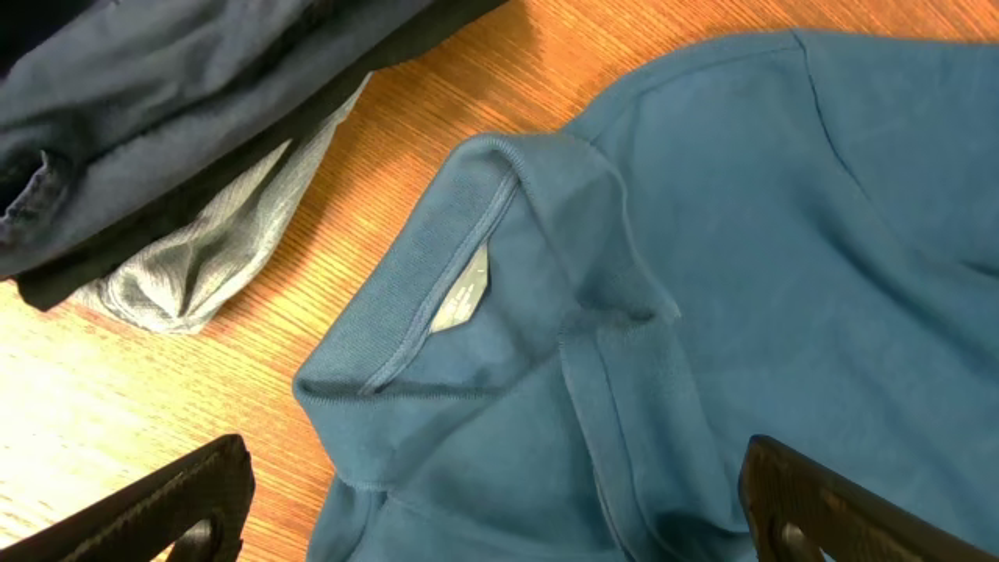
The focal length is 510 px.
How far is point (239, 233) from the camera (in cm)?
21.6
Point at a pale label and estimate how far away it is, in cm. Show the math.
Pixel: (464, 292)
Edges: (446, 328), (488, 251)
Size in the image = √((488 - 446)² + (328 - 251)²) = 88 px
Physical size ≈ 4.3 cm
Distance = focal length × physical size / size in the image = 510 × 4.3 / 88 = 24.9 cm
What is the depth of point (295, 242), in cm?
23.6
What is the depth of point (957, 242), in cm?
31.4
